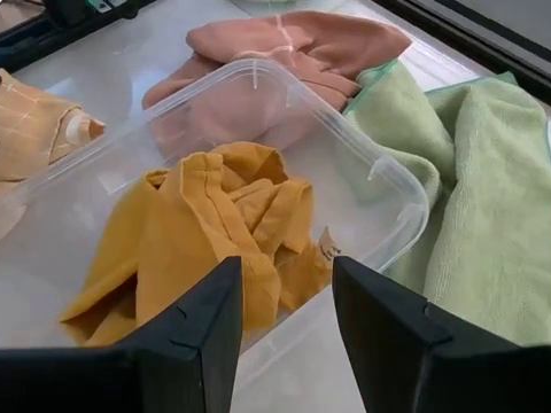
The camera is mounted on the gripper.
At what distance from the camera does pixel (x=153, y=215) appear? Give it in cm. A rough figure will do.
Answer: I'd say 24 cm.
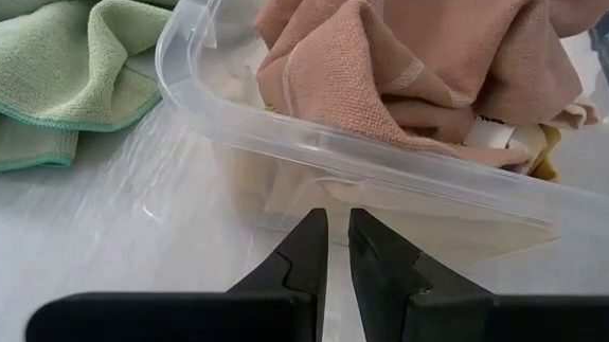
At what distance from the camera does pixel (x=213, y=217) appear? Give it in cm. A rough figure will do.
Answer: I'd say 25 cm.
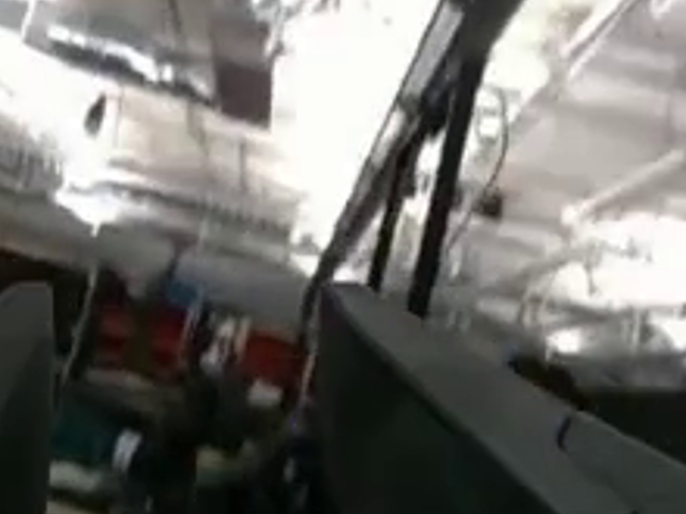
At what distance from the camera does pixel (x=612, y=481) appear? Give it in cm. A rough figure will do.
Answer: I'd say 7 cm.
